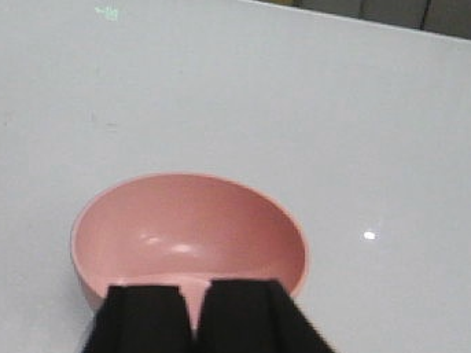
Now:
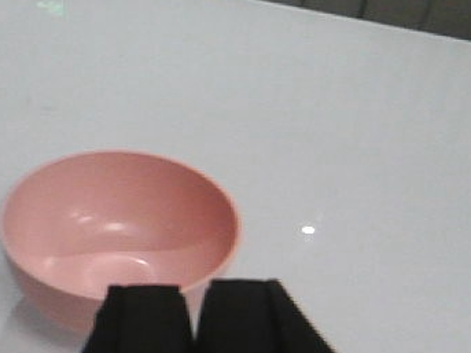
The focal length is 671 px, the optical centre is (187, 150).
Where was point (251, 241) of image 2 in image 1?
[317, 262]
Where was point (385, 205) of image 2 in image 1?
[453, 226]
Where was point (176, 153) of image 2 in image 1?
[239, 170]
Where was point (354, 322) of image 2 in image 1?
[424, 348]
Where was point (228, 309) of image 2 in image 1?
on the gripper
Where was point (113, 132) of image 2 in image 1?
[176, 149]
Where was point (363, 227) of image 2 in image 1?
[430, 249]
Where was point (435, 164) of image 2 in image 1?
out of view
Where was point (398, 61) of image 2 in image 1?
[463, 74]
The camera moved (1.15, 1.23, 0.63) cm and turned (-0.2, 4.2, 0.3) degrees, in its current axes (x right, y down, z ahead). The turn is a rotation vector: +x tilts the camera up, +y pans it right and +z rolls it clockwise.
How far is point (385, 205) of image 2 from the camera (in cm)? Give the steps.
Same point in image 1: (453, 226)
Lens distortion: small
Without the rotation = (453, 226) rotated by (0.2, -4.2, -0.3) degrees = (398, 220)
Shift in y = 220 - 205 = 15 px
Pixels from centre = 220 - 150 = 70 px
Depth = (focal length * move down - pixels from centre * move ahead) / shift = (671 * 1.23 - 70 * 0.63) / 15 = (825.33 - 44.1) / 15 = 781.23 / 15 = 52.1 cm
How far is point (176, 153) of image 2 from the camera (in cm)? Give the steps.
Same point in image 1: (239, 170)
Lens distortion: small
Without the rotation = (239, 170) rotated by (0.2, -4.2, -0.3) degrees = (190, 167)
Shift in x = 190 - 176 = 14 px
Pixels from centre = 190 - 187 = 3 px
Depth = (focal length * move right - pixels from centre * move ahead) / shift = (671 * 1.15 - 3 * 0.63) / 14 = (771.65 - 1.89) / 14 = 769.76 / 14 = 55.0 cm
